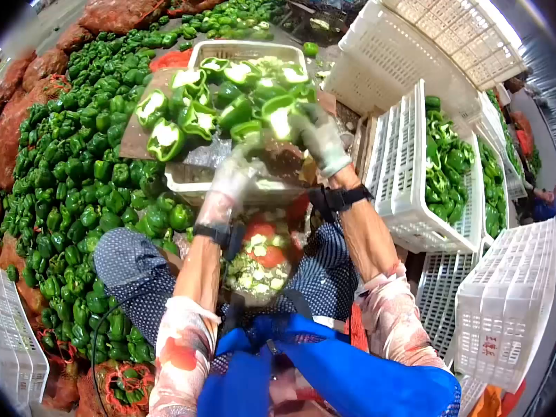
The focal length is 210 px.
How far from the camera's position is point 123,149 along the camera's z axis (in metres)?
0.403

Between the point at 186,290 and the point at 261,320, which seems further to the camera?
the point at 261,320

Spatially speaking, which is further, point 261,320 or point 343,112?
point 343,112

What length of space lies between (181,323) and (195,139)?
0.360 metres

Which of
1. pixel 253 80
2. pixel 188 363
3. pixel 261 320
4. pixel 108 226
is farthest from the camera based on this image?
pixel 108 226

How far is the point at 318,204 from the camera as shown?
14.61 inches

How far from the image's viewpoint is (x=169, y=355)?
0.197 meters

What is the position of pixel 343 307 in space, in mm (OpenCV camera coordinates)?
(147, 221, 430)

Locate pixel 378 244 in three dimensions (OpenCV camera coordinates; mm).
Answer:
(151, 53, 294)

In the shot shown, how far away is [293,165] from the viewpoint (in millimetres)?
465

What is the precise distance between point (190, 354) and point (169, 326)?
0.052 meters

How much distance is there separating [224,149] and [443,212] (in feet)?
2.093

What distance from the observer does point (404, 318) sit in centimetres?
21.3

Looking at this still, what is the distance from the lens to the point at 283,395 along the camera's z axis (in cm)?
15.5

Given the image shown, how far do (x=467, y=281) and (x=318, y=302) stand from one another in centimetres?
43.4

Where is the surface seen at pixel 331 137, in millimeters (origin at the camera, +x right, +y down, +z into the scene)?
(79, -107, 301)

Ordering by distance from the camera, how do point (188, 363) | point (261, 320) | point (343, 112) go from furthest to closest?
point (343, 112) → point (261, 320) → point (188, 363)

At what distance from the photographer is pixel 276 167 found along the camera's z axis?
458 mm

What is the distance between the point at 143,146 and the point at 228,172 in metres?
0.251

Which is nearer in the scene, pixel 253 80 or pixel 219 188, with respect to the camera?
pixel 219 188

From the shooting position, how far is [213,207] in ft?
1.064

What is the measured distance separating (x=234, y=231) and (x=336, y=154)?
0.213 m

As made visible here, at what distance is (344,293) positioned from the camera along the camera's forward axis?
0.445 m
